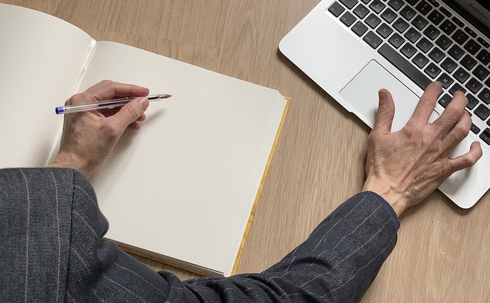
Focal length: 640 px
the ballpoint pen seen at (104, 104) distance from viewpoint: 79 centimeters
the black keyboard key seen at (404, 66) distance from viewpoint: 83 centimeters
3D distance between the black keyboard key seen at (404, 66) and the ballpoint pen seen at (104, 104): 39 centimeters
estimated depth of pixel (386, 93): 81 centimeters
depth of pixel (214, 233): 78 centimeters
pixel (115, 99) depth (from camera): 80 centimeters
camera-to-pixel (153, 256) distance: 78 centimeters
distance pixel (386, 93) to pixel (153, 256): 35 centimeters
